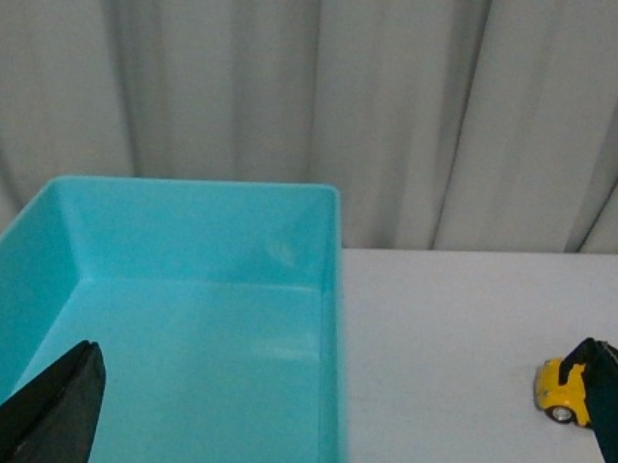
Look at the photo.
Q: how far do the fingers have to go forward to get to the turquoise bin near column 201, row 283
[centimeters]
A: about 35.4 centimeters
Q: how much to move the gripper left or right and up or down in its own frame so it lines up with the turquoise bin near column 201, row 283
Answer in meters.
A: 0.078 meters left and 0.243 meters down
